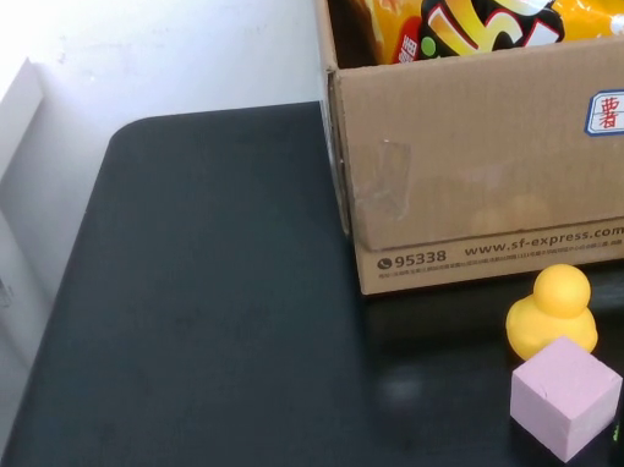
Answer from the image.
Which side of the frame, right or left, is free of the pink cube at (564, 391)? Left
Is the pink cube at (564, 391) closest to the right or left edge of the photo? Right
